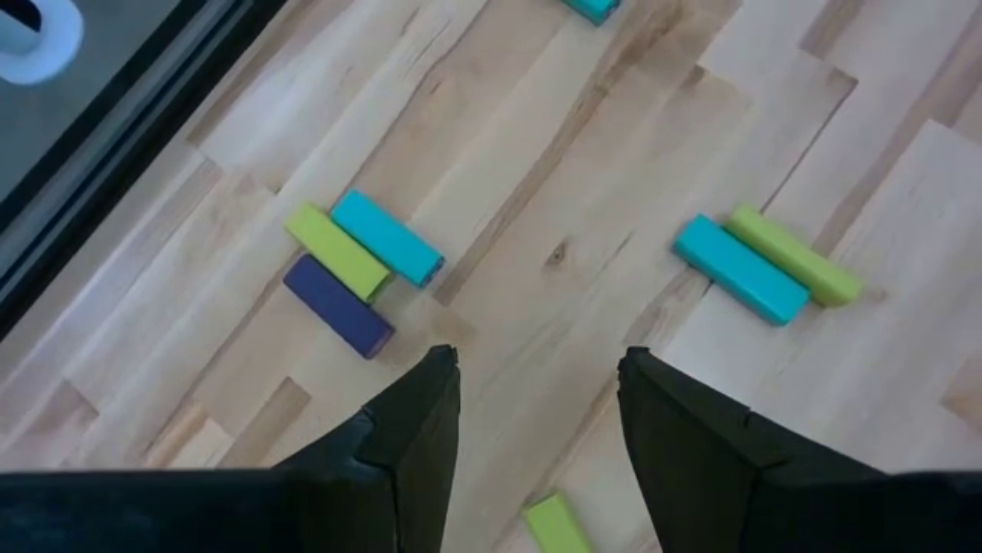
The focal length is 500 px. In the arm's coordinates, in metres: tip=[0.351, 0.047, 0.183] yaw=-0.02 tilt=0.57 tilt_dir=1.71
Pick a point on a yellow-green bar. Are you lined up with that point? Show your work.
Yellow-green bar: pixel (550, 519)
Where the gripper would land: (546, 382)
Error right in the picture ≈ 0.001 m
Error up in the picture ≈ -0.075 m
Picture right, in the arm's axes = (cos(yaw), sin(yaw)) = (cos(-0.02), sin(-0.02)) = (1.000, -0.020)
Picture up, in the arm's axes = (-sin(yaw), cos(yaw)) = (0.020, 1.000)
Move = error right × picture right + error up × picture up = 0.001 × (1.000, -0.020) + (-0.075) × (0.020, 1.000) = (-0.001, -0.075) m
Goal = tip + move = (0.351, 0.047) + (-0.001, -0.075) = (0.350, -0.028) m
Length of the move = √((-0.001)² + (-0.075)²) = 0.075 m
Lined up (within 0.02 m)? 0.075 ≥ 0.02, so no
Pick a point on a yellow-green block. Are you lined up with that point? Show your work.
Yellow-green block: pixel (833, 286)
Where the gripper would land: (546, 382)
Error right in the picture ≈ 0.155 m
Error up in the picture ≈ 0.049 m
Picture right, in the arm's axes = (cos(yaw), sin(yaw)) = (cos(-0.02), sin(-0.02)) = (1.000, -0.020)
Picture up, in the arm's axes = (-sin(yaw), cos(yaw)) = (0.020, 1.000)
Move = error right × picture right + error up × picture up = 0.155 × (1.000, -0.020) + 0.049 × (0.020, 1.000) = (0.156, 0.046) m
Goal = tip + move = (0.351, 0.047) + (0.156, 0.046) = (0.507, 0.093) m
Length of the move = √(0.156² + 0.046²) = 0.163 m
Lined up (within 0.02 m)? 0.163 ≥ 0.02, so no
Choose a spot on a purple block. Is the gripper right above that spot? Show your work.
Purple block: pixel (318, 289)
Where the gripper would land: (546, 382)
Error right in the picture ≈ -0.140 m
Error up in the picture ≈ 0.056 m
Picture right, in the arm's axes = (cos(yaw), sin(yaw)) = (cos(-0.02), sin(-0.02)) = (1.000, -0.020)
Picture up, in the arm's axes = (-sin(yaw), cos(yaw)) = (0.020, 1.000)
Move = error right × picture right + error up × picture up = -0.140 × (1.000, -0.020) + 0.056 × (0.020, 1.000) = (-0.139, 0.059) m
Goal = tip + move = (0.351, 0.047) + (-0.139, 0.059) = (0.212, 0.106) m
Length of the move = √((-0.139)² + 0.059²) = 0.151 m
Lined up (within 0.02 m)? 0.151 ≥ 0.02, so no
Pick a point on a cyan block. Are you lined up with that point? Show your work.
Cyan block: pixel (708, 246)
Where the gripper would land: (546, 382)
Error right in the picture ≈ 0.094 m
Error up in the picture ≈ 0.076 m
Picture right, in the arm's axes = (cos(yaw), sin(yaw)) = (cos(-0.02), sin(-0.02)) = (1.000, -0.020)
Picture up, in the arm's axes = (-sin(yaw), cos(yaw)) = (0.020, 1.000)
Move = error right × picture right + error up × picture up = 0.094 × (1.000, -0.020) + 0.076 × (0.020, 1.000) = (0.096, 0.074) m
Goal = tip + move = (0.351, 0.047) + (0.096, 0.074) = (0.447, 0.121) m
Length of the move = √(0.096² + 0.074²) = 0.121 m
Lined up (within 0.02 m)? 0.121 ≥ 0.02, so no
